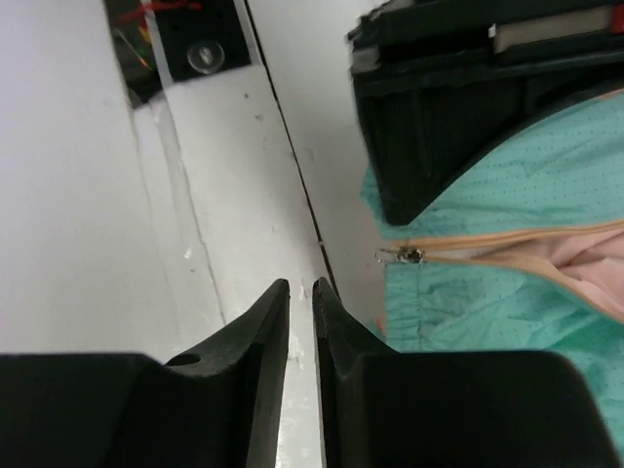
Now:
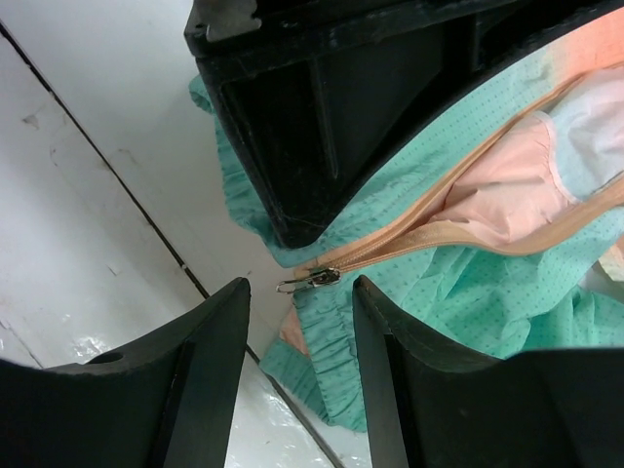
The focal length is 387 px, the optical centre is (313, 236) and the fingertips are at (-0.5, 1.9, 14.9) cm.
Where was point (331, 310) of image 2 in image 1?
[413, 291]
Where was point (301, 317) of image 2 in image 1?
[387, 286]
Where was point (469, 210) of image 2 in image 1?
[591, 273]
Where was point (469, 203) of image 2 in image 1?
[593, 267]
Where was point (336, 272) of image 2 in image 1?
[420, 255]
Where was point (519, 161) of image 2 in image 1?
out of view
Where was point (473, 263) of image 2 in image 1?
[584, 330]
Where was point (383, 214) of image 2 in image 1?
[475, 225]
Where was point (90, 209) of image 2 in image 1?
[274, 183]
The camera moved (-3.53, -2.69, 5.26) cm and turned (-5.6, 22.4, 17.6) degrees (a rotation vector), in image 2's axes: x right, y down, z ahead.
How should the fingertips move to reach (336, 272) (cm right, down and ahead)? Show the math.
In image 1: (420, 255)
Lens distortion: small
Without the rotation = (420, 255) rotated by (5.6, -22.4, -17.6) degrees = (263, 208)
Shift in x = 263 − 336 = -73 px
Pixels from centre = 263 − 313 = -50 px
Depth = (focal length × move right − pixels from centre × move ahead) / shift = (387 × (-3.53) − (-50) × 5.26) / (-73) = (-1366.11 − (-263)) / (-73) = -1103.11 / (-73) = 15.1 cm
Right of the camera = (x − centre x) × depth / focal length = (336 − 313) × 15.1 / 387 = 0.9 cm
Down from the camera = (y − centre y) × depth / focal length = (272 − 236) × 15.1 / 387 = 1.4 cm
Offset = (right, down, depth) − fingertips = (0.9, 1.4, 15.1) − (-0.5, 1.9, 14.9) = (1.4, -0.5, 0.2) cm
Is that point where the fingertips would close? maybe
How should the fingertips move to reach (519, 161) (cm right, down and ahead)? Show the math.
In image 1: out of view, so can't triangulate
Depth ≈ 31.1 cm
Right of the camera ≈ 16.7 cm
Down from the camera ≈ -6.1 cm
Offset = (right, down, depth) − fingertips = (16.7, -6.1, 31.1) − (-0.5, 1.9, 14.9) = (17.2, -8.0, 16.2) cm
Is that point where the fingertips would close? no
